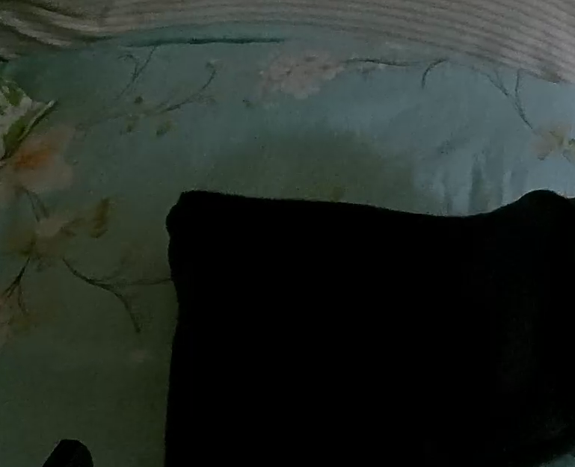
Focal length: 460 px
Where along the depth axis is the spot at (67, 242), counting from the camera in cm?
28.6
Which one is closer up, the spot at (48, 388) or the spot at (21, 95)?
spot at (48, 388)
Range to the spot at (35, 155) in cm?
34.7
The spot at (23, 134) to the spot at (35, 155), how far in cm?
4.0
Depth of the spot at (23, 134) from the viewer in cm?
36.5
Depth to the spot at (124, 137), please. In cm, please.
35.4
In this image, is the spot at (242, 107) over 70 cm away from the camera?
Nope
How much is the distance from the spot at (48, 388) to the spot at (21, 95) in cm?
29.9
